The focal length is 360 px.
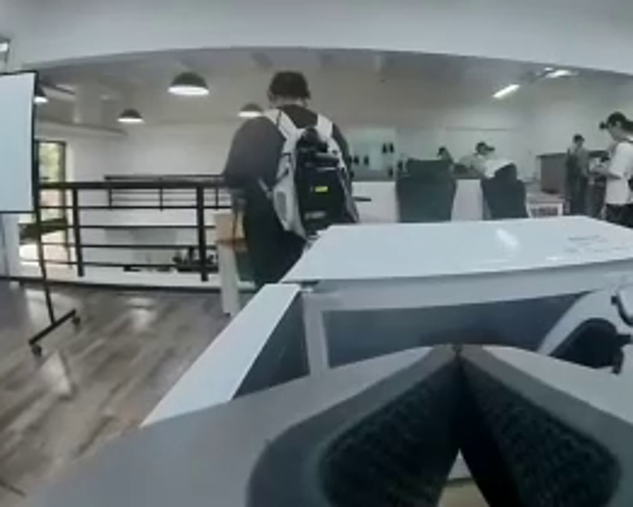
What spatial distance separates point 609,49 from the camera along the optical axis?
2.534 metres

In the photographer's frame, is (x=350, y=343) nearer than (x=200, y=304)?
Yes

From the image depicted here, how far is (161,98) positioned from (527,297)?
632.4 centimetres

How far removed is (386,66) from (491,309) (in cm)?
450.3

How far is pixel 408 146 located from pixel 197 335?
3177mm

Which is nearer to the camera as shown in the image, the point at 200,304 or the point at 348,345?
the point at 348,345

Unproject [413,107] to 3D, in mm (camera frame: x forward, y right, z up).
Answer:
(4223, 1134, 1804)

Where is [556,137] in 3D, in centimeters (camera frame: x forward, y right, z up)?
(385.3, 303.9, 144.8)

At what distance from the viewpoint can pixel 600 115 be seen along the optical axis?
3583 mm

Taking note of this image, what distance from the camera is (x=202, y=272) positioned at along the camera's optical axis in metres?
3.573

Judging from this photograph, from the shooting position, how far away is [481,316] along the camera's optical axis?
338mm

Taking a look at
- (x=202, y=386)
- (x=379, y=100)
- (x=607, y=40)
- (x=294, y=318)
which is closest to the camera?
(x=202, y=386)

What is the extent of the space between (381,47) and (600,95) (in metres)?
3.279

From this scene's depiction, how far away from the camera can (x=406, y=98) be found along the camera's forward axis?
13.788 feet

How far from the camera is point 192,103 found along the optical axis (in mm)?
5525

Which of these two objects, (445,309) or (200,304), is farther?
(200,304)

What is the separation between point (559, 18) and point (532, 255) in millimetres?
3780

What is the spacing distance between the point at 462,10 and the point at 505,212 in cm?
194.2

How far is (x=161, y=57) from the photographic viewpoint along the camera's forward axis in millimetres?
3273

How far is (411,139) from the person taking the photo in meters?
4.331

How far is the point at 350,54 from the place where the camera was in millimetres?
3004

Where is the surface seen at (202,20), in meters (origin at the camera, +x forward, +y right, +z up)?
(2.997, -1.149, 1.970)

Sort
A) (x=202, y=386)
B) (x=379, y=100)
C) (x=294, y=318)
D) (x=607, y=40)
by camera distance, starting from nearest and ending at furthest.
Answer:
(x=202, y=386)
(x=294, y=318)
(x=607, y=40)
(x=379, y=100)
